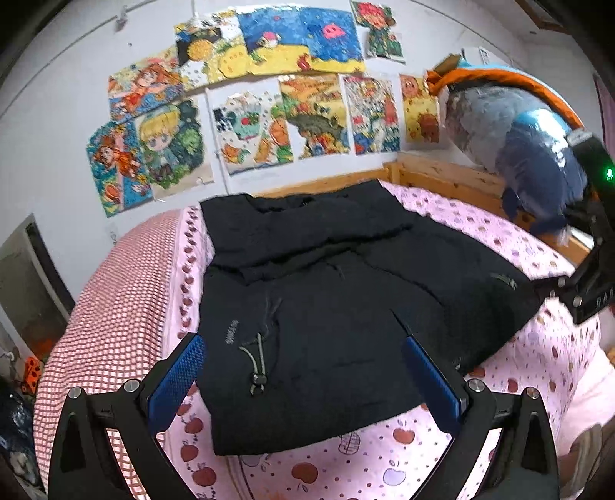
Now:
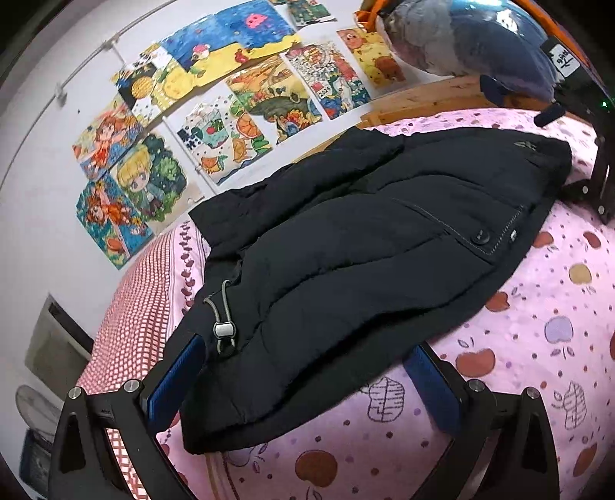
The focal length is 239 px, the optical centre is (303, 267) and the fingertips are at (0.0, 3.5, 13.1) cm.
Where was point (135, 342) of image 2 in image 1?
[134, 330]
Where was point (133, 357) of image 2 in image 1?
[132, 345]
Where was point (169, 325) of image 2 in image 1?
[167, 321]
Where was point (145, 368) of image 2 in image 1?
[145, 367]
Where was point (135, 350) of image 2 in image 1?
[134, 339]
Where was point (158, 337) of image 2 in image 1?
[156, 330]
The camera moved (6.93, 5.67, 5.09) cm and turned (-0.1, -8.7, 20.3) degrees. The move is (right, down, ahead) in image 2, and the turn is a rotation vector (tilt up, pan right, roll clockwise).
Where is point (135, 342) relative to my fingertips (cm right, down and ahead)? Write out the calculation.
Same point in image 1: (134, 330)
Lens distortion: too large to triangulate
Depth by eye ≈ 24.7 cm
Right of the camera ≈ -22.4 cm
Down from the camera ≈ 10.0 cm
Offset = (right, down, depth) − fingertips = (-22.4, 10.0, 24.7) − (0.0, 3.5, 13.1) = (-22.4, 6.5, 11.6) cm
Would the fingertips close on that exact spot? no
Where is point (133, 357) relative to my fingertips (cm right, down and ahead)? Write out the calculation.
Same point in image 1: (132, 345)
Lens distortion: too large to triangulate
Depth by eye ≈ 22.5 cm
Right of the camera ≈ -21.2 cm
Down from the camera ≈ 11.2 cm
Offset = (right, down, depth) − fingertips = (-21.2, 11.2, 22.5) − (0.0, 3.5, 13.1) = (-21.2, 7.7, 9.4) cm
Would the fingertips close on that exact spot? no
